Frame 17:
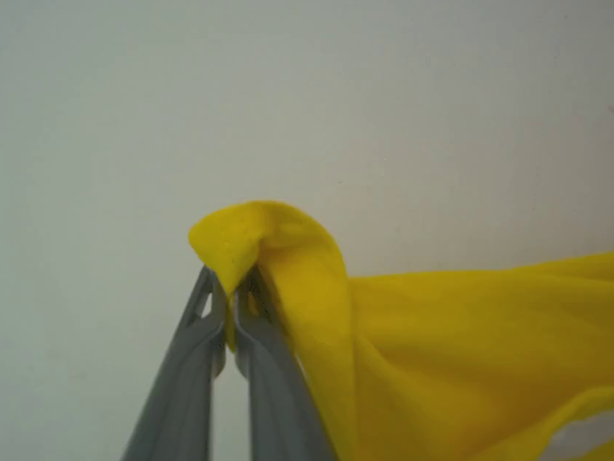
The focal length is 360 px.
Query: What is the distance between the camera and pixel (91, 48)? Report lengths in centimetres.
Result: 19.9
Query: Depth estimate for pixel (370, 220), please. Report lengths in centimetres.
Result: 23.5
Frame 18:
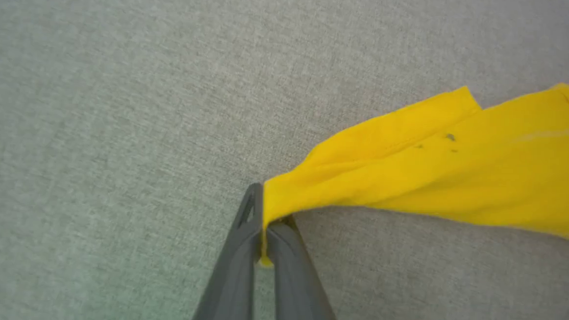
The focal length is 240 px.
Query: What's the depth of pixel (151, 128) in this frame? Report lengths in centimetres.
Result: 9.7
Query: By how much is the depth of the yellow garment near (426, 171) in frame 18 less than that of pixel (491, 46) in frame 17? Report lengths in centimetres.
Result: 11.1
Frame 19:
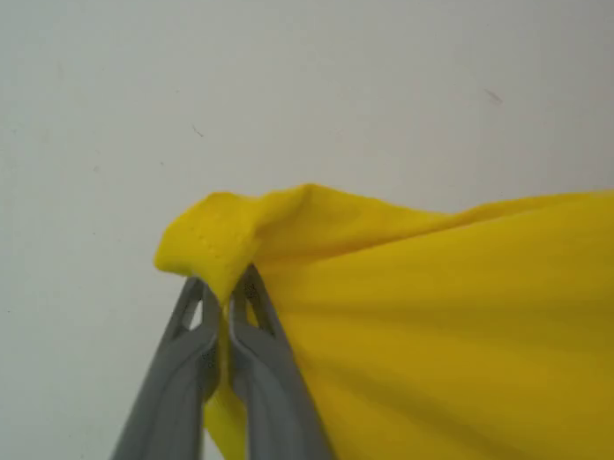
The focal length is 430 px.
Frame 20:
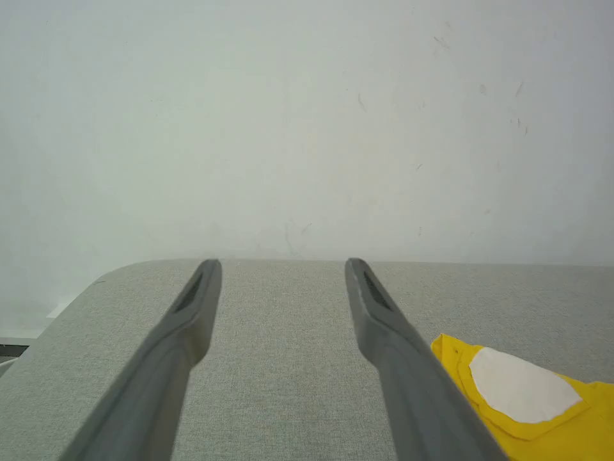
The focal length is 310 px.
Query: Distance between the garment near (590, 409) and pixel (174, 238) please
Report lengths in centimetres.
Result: 63.8
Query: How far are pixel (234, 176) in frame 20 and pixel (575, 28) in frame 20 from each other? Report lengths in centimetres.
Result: 61.2
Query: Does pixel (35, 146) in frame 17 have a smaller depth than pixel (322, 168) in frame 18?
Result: no
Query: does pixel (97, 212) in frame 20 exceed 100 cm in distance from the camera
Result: no
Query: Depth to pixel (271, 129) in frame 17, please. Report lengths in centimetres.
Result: 21.0
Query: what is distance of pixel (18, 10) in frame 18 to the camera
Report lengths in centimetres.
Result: 10.1
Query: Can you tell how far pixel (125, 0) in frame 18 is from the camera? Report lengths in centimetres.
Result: 11.0
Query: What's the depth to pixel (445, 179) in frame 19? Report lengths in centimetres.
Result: 31.4
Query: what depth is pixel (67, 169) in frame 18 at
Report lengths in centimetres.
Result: 9.0
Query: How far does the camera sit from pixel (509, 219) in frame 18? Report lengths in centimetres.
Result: 10.8
